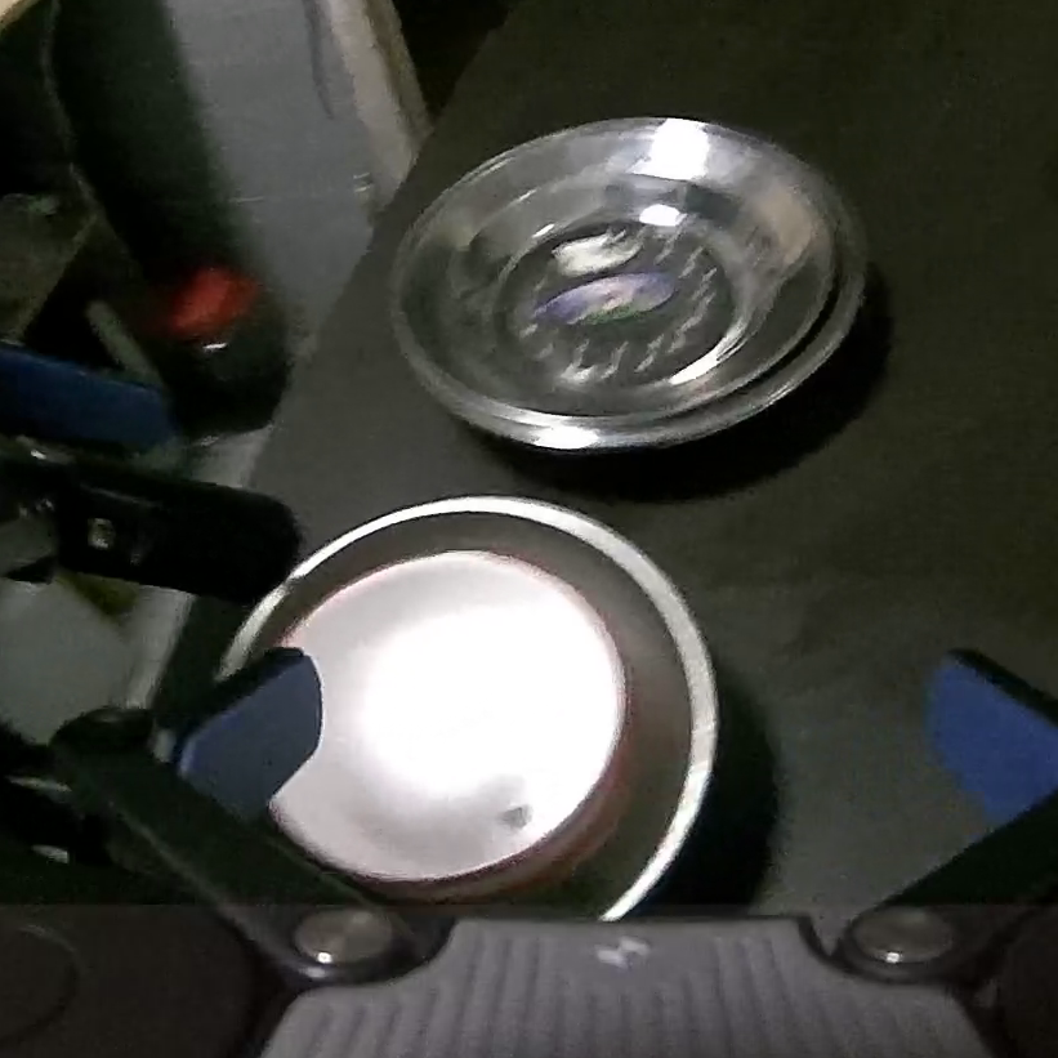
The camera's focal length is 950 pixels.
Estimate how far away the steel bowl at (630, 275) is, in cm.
35.8
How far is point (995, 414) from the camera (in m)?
0.33
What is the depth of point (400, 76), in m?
1.14
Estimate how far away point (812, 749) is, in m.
0.26
